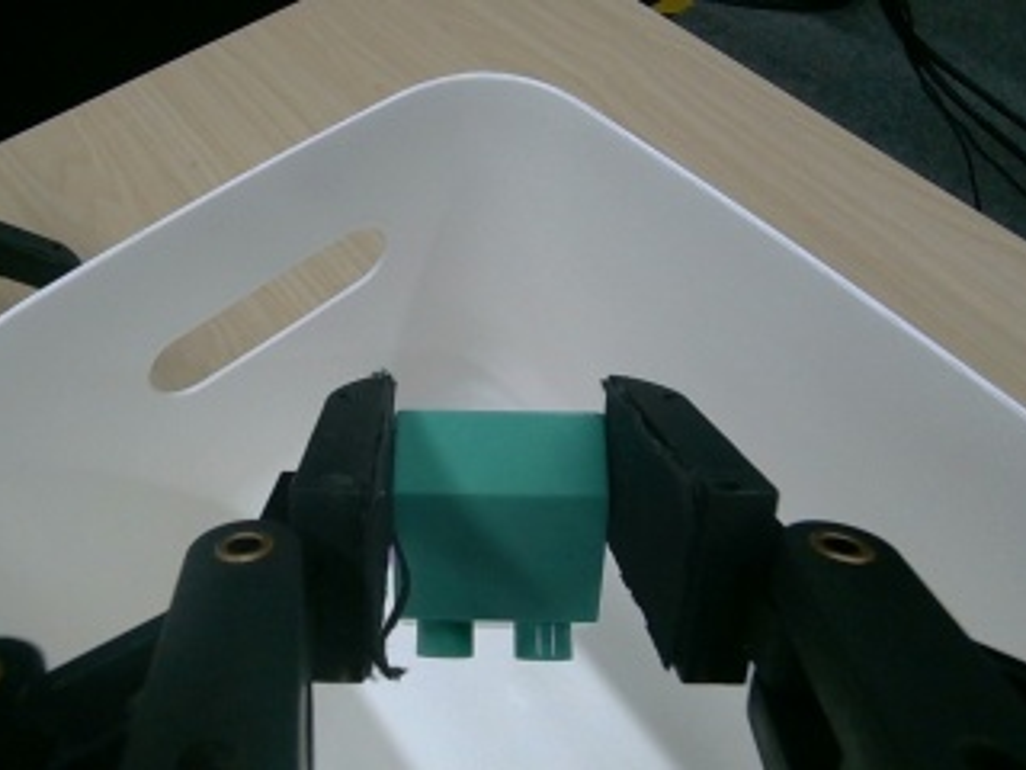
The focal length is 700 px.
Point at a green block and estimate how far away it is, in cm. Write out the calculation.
Position in the image: (501, 521)
Endpoints: (501, 412), (501, 620)
Size in the image = 620 - 412 = 208 px
True size ~ 2.9 cm
Distance = focal length * true size / size in the image = 700 * 2.9 / 208 = 9.8 cm
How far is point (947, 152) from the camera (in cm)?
126.7
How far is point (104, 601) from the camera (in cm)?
18.5
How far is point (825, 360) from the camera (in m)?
0.17
